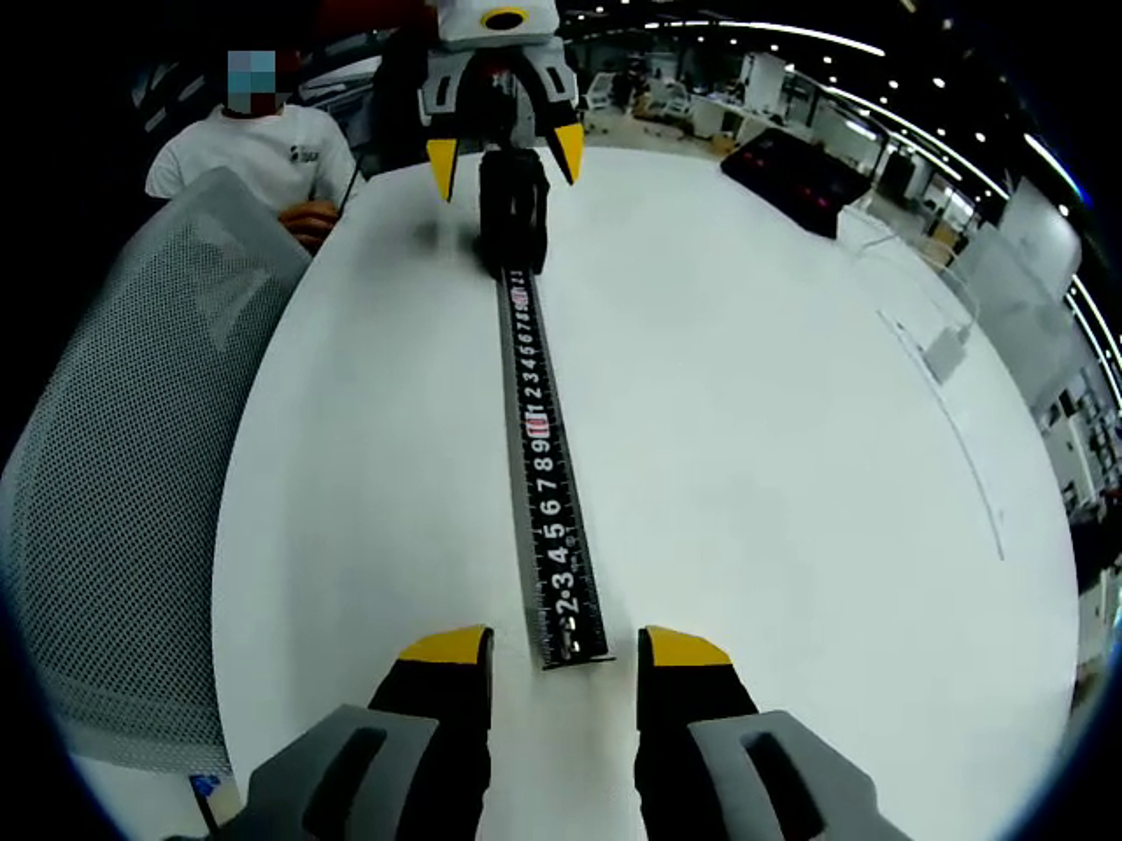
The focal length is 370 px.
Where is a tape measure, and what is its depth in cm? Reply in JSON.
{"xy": [563, 603], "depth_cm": 12.8}
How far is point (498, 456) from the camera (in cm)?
17.0
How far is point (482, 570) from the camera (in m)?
0.143
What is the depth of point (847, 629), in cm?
12.6
